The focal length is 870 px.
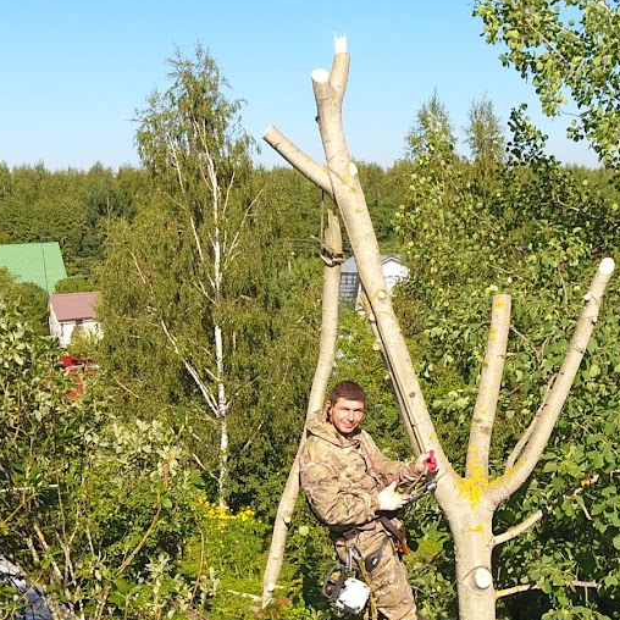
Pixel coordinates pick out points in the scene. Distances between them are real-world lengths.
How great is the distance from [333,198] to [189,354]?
1748 centimetres

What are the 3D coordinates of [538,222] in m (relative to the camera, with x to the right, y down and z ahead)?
(2.39, -0.91, 8.99)

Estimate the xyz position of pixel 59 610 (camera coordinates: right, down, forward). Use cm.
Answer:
(-172, 208, 607)

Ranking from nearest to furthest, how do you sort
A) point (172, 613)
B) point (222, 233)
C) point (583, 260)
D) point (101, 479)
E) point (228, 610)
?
point (172, 613)
point (101, 479)
point (583, 260)
point (228, 610)
point (222, 233)

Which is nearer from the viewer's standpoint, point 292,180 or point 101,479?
point 101,479

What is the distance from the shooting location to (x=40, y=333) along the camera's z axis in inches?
288

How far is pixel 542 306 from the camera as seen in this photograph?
6.14m

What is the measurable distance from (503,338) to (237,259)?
17.1 metres

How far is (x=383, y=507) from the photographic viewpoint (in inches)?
173

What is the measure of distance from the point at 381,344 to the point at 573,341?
946mm

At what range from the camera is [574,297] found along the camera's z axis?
7.01m

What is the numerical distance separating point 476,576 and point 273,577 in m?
1.37

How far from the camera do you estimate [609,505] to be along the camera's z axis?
5.02 m

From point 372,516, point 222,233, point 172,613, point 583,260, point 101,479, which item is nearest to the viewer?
point 372,516

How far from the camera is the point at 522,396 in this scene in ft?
23.5

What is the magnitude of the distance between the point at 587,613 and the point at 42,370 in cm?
436

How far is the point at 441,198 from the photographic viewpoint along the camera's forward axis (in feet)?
32.1

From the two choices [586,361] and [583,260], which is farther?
[583,260]

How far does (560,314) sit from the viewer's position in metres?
6.36

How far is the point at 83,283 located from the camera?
81.5 metres

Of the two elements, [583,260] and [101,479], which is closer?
[101,479]

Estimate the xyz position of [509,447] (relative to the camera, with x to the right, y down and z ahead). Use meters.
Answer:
(2.38, 1.63, 10.12)

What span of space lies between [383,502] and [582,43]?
18.0 ft
